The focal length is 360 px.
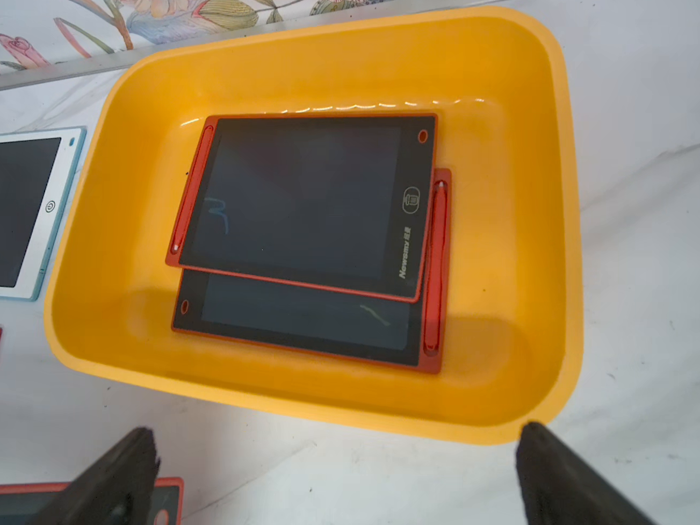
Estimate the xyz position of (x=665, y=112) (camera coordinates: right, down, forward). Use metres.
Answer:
(0.225, -0.100, 0.267)

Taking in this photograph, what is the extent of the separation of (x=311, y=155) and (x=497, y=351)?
0.665 feet

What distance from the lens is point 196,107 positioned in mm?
336

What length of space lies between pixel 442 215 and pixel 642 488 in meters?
0.191

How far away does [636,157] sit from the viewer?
0.264m

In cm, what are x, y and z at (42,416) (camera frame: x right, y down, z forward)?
(-28.0, 13.0, 31.6)

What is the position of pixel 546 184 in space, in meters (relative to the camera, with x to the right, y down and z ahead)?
(0.119, -0.045, 0.226)

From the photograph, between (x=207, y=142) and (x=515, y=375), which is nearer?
(x=515, y=375)

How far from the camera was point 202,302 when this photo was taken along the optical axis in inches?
11.80

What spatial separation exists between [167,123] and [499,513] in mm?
395

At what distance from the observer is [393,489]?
0.247 meters

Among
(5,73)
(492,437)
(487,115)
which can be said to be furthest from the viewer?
(5,73)

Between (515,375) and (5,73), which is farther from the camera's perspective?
(5,73)

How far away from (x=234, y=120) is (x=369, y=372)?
0.245m

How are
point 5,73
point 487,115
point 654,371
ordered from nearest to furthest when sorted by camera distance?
point 654,371 < point 487,115 < point 5,73

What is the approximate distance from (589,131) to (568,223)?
4.96 inches

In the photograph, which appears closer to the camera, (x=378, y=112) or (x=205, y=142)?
(x=378, y=112)

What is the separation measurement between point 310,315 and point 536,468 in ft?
0.652

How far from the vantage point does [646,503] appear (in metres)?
0.220

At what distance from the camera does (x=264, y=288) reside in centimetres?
29.1

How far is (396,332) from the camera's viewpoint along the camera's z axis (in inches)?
10.27

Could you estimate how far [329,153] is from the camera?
0.305 m

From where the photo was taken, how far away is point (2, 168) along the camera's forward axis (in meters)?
0.406
